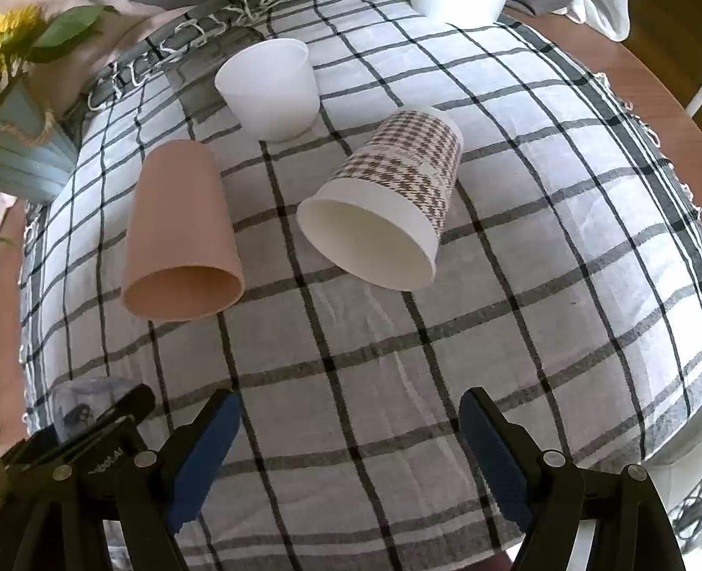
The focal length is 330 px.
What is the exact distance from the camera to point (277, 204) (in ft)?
0.704

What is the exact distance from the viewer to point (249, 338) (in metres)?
0.191

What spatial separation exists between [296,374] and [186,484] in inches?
4.58

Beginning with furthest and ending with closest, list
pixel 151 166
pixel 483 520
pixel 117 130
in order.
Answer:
pixel 117 130 > pixel 151 166 > pixel 483 520

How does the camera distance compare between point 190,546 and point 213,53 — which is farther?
point 213,53

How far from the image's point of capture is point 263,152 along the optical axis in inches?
9.10

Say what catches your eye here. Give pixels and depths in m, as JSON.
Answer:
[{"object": "white cup", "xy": [271, 90], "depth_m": 0.178}, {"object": "checked cloth", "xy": [555, 257], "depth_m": 0.176}, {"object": "pink cup", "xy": [180, 242], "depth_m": 0.145}, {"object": "houndstooth paper cup", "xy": [385, 204], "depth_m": 0.128}]

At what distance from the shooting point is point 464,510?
143 millimetres

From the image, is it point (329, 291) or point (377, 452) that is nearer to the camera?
point (377, 452)

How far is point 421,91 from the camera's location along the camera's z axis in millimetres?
230

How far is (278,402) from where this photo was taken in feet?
0.581

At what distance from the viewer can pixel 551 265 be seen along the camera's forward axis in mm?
175

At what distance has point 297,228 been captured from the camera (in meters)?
0.206

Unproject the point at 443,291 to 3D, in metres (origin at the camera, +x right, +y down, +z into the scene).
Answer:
(0.053, 0.003, 0.181)

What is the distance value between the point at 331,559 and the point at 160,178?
0.827 feet

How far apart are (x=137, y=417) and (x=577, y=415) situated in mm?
256

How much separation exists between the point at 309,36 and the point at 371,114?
16.1cm

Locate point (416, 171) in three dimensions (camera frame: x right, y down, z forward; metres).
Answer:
(0.029, -0.052, 0.139)
